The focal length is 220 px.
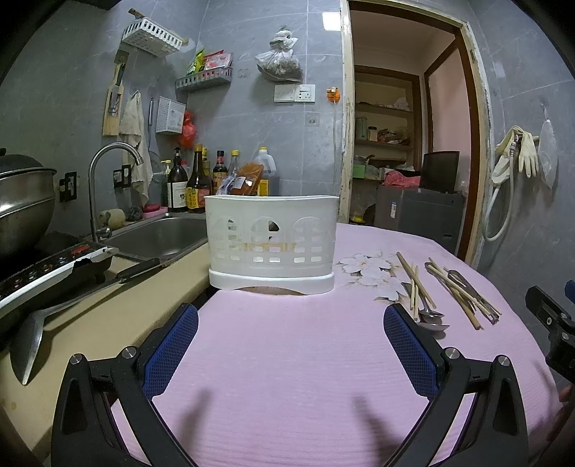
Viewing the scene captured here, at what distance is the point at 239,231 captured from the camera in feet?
0.906

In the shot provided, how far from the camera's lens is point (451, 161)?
3.504 feet

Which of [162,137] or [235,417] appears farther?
[162,137]

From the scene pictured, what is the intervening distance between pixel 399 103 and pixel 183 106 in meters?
1.939

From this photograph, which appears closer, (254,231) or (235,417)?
(235,417)

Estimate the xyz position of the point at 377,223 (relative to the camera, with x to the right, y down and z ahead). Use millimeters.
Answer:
(666, -139, 1554)

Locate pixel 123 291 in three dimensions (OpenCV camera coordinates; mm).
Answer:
(-235, 70, 245)

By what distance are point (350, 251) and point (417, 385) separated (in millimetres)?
400

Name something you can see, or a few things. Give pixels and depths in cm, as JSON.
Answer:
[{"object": "white utensil caddy", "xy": [272, 241], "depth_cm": 27.6}]

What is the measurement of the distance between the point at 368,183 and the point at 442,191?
2.838ft

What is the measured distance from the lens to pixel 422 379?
61mm

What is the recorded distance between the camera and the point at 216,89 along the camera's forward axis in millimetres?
809

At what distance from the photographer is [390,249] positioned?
0.476 meters

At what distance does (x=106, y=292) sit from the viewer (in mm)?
232

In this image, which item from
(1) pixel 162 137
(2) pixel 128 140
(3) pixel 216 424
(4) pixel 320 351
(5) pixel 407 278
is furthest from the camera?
(1) pixel 162 137

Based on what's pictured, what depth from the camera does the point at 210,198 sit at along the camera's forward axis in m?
0.279

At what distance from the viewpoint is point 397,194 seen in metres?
1.198

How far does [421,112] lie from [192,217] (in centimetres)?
217.2
